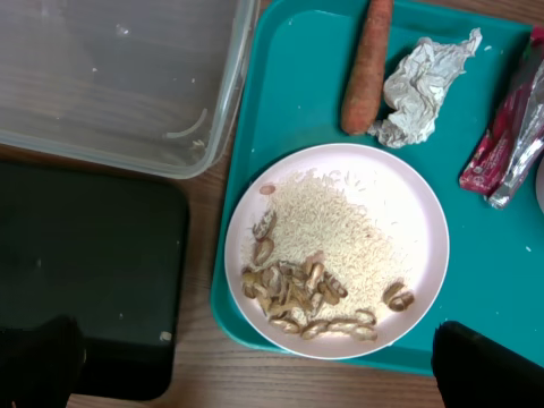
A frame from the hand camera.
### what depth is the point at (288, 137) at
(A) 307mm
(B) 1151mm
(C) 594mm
A

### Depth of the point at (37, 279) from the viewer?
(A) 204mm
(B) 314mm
B

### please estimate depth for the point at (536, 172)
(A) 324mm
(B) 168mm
A

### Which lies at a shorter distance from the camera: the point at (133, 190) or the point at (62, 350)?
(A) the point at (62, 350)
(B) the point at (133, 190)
A

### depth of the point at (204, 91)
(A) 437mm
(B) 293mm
B

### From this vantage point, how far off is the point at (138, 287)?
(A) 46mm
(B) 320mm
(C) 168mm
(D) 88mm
B

